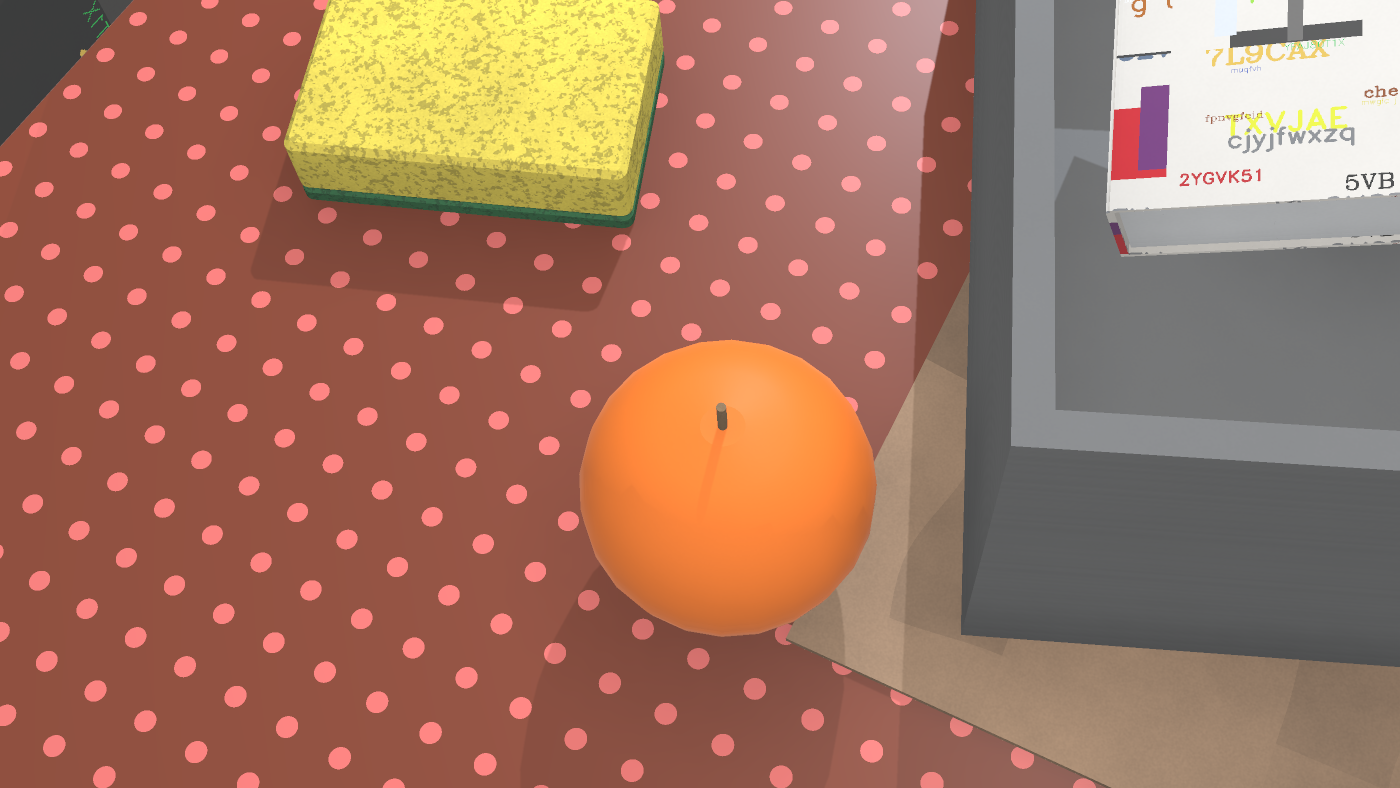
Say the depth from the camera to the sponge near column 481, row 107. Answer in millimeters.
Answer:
522 millimeters
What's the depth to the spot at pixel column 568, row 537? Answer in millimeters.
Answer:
485 millimeters
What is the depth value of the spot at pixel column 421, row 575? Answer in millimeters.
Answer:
481 millimeters
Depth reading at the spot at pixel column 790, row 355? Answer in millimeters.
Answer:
439 millimeters
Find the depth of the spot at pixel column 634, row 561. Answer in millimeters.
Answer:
421 millimeters
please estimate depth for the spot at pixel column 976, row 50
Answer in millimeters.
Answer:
549 millimeters
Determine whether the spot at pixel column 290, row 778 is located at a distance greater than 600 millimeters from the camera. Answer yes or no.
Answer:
No
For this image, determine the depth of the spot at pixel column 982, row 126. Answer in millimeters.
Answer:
501 millimeters
